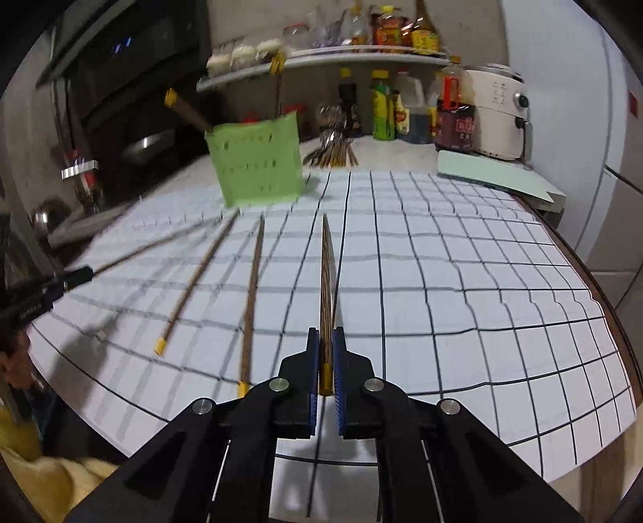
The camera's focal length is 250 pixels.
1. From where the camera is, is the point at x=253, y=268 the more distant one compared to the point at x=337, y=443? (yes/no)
yes
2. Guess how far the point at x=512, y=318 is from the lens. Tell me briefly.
The point at x=512, y=318 is at a depth of 0.170 meters.
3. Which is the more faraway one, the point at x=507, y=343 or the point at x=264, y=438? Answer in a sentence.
Ranking the point at x=507, y=343 and the point at x=264, y=438 by depth, the farther comes out as the point at x=507, y=343.
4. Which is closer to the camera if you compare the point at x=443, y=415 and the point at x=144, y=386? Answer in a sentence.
Weighing the point at x=443, y=415 against the point at x=144, y=386 for camera distance, the nearer is the point at x=443, y=415.
